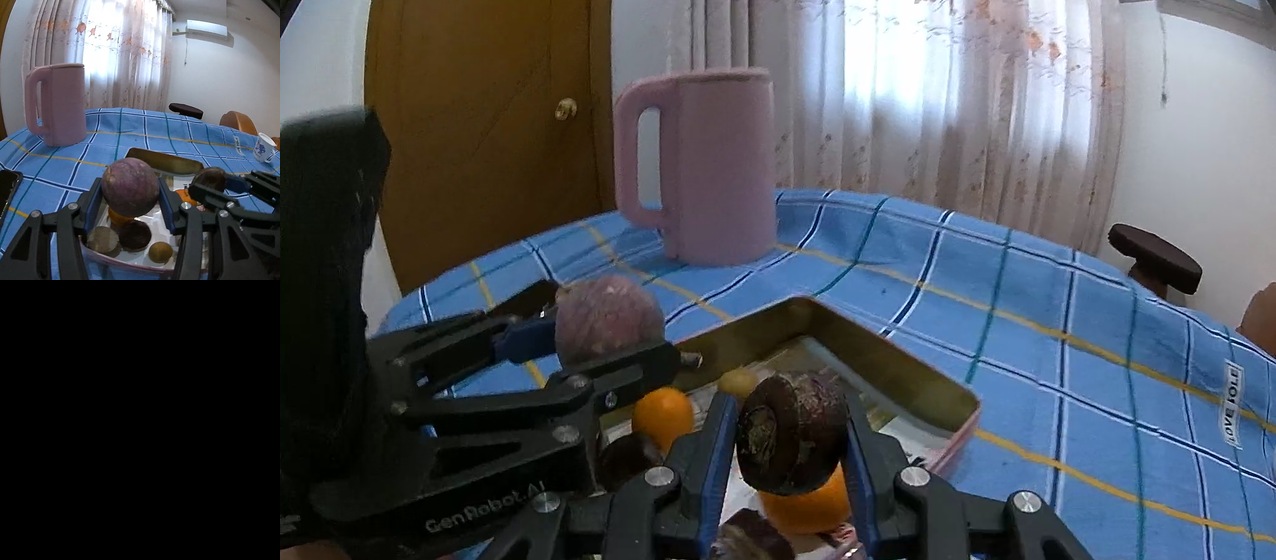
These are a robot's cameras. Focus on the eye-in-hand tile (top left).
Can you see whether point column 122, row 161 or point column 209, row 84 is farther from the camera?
point column 209, row 84
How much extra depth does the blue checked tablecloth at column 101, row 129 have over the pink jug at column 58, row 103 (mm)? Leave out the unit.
146
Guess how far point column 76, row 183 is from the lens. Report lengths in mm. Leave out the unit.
202
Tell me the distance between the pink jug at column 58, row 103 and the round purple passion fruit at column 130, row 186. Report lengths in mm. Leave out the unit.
284
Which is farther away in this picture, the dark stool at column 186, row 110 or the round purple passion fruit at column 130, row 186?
dark stool
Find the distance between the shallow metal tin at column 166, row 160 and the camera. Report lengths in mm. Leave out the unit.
253
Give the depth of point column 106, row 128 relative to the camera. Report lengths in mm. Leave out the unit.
412
